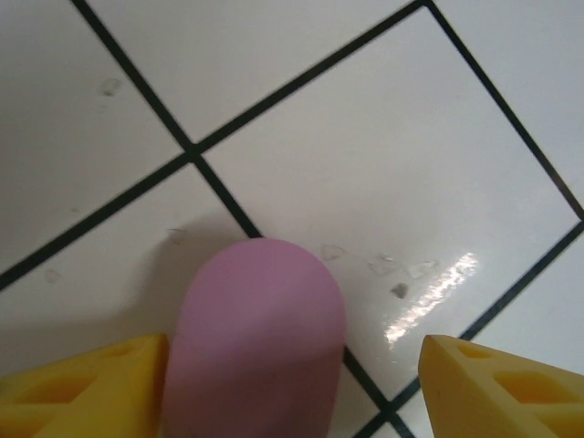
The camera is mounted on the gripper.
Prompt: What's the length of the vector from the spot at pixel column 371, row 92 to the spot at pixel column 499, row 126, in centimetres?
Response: 4.9

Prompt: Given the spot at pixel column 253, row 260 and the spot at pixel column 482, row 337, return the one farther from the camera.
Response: spot at pixel column 482, row 337

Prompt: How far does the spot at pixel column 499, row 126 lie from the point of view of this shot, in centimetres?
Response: 12.8

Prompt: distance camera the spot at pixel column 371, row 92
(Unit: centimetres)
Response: 12.1

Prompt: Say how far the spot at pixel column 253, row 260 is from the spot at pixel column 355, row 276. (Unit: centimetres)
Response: 3.9

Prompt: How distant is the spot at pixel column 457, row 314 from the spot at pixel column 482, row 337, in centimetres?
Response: 1.2

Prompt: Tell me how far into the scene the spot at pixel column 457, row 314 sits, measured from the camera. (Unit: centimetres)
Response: 11.9

